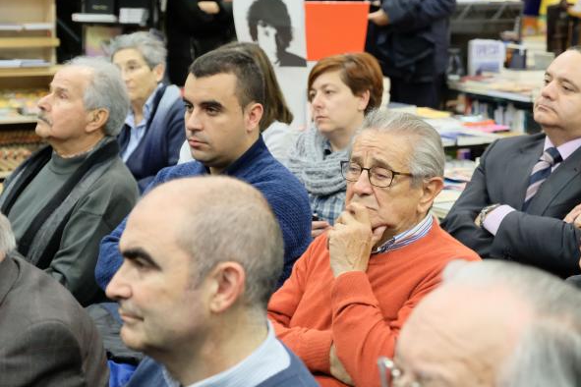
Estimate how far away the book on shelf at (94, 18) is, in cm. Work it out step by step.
Edge pixels: (71, 17), (117, 18)
True span ~ 29.1 cm
Apparent span = sqrt((117 - 71)**2 + (18 - 17)**2) = 46 px
Focal length ~ 1050 px
Depth = focal length * true span / apparent span = 1050 * 29.1 / 46 = 664.2 cm
